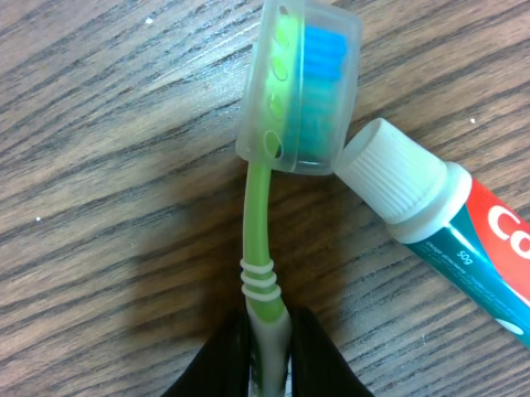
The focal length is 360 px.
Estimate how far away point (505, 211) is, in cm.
7.5
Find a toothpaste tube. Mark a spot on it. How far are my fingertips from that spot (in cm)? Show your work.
Where the fingertips would meet: pixel (264, 328), depth ≈ 9.5 cm
Toothpaste tube: pixel (448, 218), depth ≈ 7.3 cm
Ahead = object depth - fingertip depth = 7.3 - 9.5 = -2.2 cm
Right of the fingertips ≈ 3.8 cm
Down from the fingertips ≈ -3.0 cm
Distance = √(ahead² + right² + down²) = √((-2.2)² + 3.8² + (-3.0)²) = 5.3 cm
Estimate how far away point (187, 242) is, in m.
0.094
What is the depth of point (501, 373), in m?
0.100
